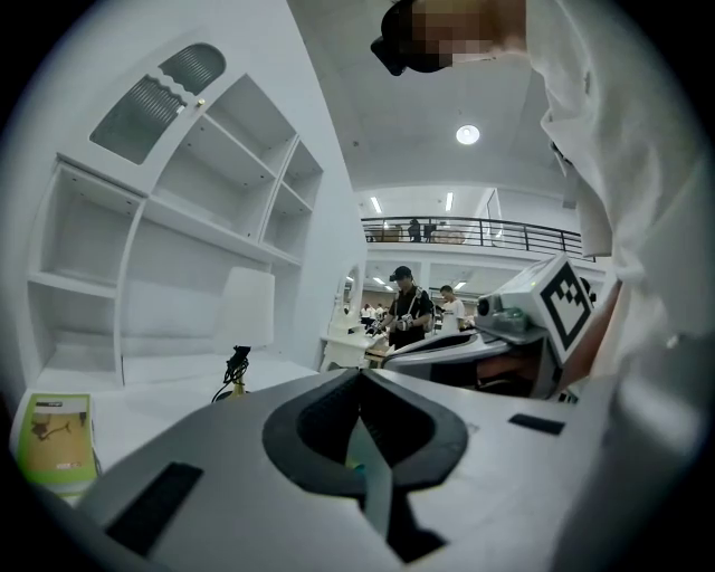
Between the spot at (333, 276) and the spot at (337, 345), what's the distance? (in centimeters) About 72.7 centimeters.
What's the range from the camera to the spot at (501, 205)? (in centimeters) About 379.7 centimeters.
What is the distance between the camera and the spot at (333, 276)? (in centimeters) About 181.3 centimeters.
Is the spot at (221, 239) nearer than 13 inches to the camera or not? No.
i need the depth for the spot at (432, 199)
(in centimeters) About 462.2 centimeters.
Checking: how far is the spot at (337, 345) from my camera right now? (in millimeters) About 1585 millimeters.
